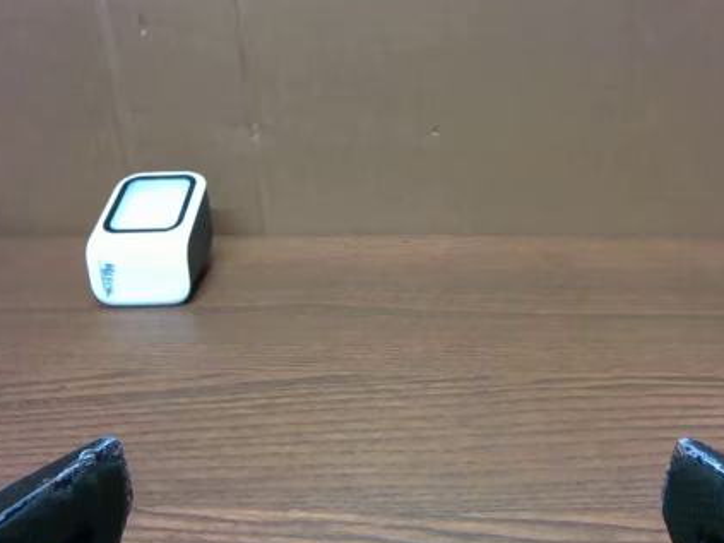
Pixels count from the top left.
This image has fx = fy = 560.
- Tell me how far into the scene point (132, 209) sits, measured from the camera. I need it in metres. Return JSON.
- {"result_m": 0.524}
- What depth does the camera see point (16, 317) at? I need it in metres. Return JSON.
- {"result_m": 0.507}
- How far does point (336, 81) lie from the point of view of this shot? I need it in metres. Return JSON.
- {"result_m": 0.572}
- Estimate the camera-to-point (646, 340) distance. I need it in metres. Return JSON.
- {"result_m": 0.433}
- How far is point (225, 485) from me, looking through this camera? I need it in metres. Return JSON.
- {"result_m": 0.324}
